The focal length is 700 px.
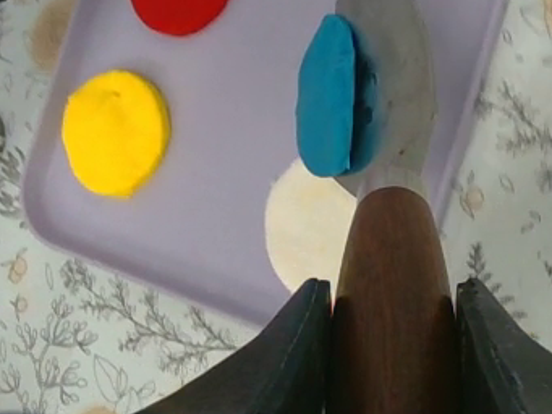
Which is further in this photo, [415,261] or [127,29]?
[127,29]

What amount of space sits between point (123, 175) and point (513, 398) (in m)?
0.295

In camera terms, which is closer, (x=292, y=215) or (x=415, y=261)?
(x=415, y=261)

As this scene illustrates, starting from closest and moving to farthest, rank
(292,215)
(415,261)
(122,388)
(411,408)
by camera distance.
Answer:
(411,408) → (415,261) → (292,215) → (122,388)

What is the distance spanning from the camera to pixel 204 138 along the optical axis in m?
0.342

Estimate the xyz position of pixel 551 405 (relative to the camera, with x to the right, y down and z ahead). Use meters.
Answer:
(0.032, 0.023, 0.077)

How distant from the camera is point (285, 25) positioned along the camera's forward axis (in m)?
0.329

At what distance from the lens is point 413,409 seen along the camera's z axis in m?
0.107

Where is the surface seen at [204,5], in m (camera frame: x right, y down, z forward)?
(-0.033, -0.097, 0.349)

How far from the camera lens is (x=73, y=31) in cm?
38.2

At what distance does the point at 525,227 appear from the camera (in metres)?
0.264

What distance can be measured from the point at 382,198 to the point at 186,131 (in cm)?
20.0

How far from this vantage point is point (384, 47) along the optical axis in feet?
0.750

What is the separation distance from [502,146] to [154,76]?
17.9 cm

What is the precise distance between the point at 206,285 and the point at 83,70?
13.6cm

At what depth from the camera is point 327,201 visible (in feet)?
0.985

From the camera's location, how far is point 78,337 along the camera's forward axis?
0.368 meters

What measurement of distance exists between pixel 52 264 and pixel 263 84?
0.486ft

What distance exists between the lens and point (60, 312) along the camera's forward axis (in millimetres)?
376

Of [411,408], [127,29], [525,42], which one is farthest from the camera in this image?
[127,29]

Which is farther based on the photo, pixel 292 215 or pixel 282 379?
pixel 292 215

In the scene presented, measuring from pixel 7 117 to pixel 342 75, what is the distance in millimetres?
246

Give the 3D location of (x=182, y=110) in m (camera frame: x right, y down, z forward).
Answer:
(-0.043, -0.046, 0.351)
